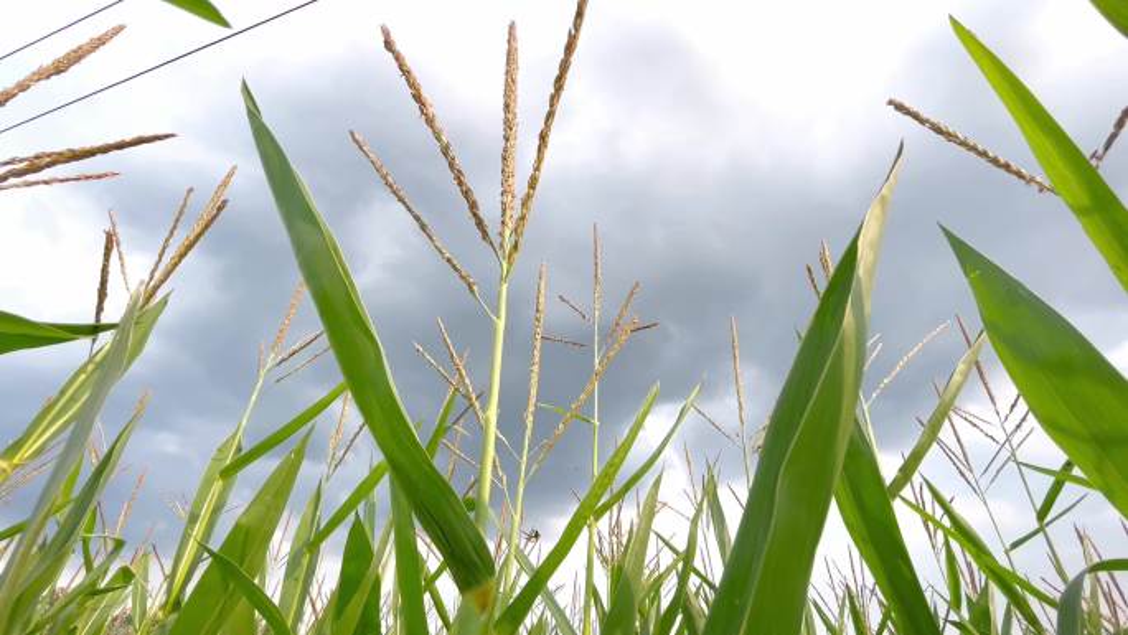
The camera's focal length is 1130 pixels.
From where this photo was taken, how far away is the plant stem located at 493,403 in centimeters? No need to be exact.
I'd estimate 93 cm.
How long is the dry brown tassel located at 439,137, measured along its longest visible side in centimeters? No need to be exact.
24 cm, roughly.
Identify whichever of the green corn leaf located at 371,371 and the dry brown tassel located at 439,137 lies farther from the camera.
The dry brown tassel sits farther back.
